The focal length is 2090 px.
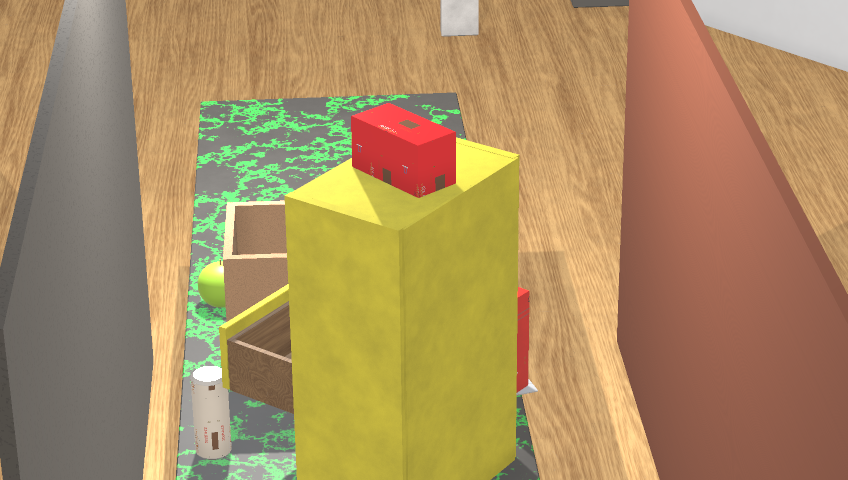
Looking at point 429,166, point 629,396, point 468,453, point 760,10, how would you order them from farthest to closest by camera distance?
point 760,10, point 629,396, point 468,453, point 429,166

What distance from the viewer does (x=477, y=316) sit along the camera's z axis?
287.5 centimetres

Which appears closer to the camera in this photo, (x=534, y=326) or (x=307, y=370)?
(x=307, y=370)

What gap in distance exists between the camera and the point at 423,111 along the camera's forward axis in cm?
423.9

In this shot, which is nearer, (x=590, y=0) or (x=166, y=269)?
(x=166, y=269)

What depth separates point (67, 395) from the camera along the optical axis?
9.573 ft

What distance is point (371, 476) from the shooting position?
286.1 cm

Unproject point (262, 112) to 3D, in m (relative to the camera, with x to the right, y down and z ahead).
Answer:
(-0.327, -0.258, 4.243)

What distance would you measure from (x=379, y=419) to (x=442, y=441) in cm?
11.8

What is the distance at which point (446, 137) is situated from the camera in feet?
8.99

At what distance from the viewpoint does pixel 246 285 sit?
3197mm

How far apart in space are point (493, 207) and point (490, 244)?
0.05 m

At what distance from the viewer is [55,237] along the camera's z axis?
285.1 cm

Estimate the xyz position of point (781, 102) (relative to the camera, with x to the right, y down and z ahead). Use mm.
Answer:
(995, -383, 5828)

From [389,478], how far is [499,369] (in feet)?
0.80

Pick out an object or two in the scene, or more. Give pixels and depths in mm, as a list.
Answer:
- can [210, 413]: 3043 mm

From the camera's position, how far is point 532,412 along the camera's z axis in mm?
4366

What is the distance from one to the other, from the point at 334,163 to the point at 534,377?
769 mm
